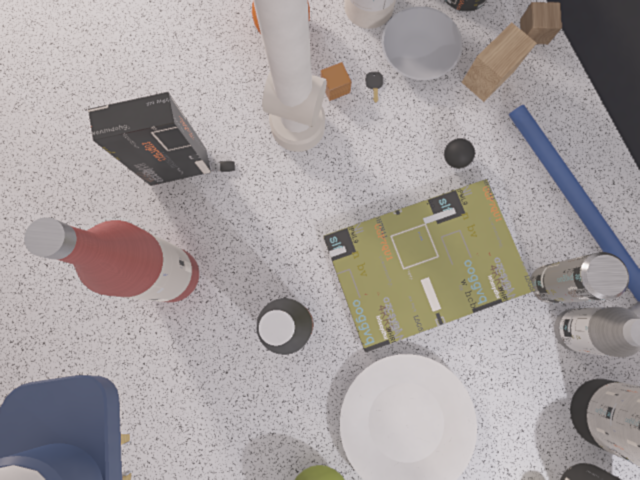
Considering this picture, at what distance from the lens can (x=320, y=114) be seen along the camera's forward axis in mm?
642

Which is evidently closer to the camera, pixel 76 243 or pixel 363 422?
pixel 76 243

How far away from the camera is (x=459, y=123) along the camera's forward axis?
26.66 inches

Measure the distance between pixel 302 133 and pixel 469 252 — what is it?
0.925 feet

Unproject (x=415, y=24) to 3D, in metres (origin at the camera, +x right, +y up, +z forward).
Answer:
(0.144, 0.325, 0.695)

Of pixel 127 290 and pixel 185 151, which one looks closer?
pixel 127 290

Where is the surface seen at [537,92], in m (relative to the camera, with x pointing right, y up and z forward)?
(0.324, 0.220, 0.686)

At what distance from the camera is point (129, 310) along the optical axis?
631mm

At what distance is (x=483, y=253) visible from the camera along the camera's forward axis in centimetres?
62.8

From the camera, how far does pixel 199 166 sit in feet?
2.069

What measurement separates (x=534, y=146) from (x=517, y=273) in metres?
0.184

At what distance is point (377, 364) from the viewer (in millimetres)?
601

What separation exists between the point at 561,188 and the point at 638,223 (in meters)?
0.123

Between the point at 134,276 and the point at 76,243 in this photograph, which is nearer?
the point at 76,243

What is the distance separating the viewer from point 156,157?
57.0 cm

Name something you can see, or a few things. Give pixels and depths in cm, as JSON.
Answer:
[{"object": "key", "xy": [374, 83], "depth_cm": 68.4}, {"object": "box", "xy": [150, 138], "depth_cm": 51.7}]

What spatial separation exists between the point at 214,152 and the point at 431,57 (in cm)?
35.4

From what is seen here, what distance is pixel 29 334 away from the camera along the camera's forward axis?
2.052ft
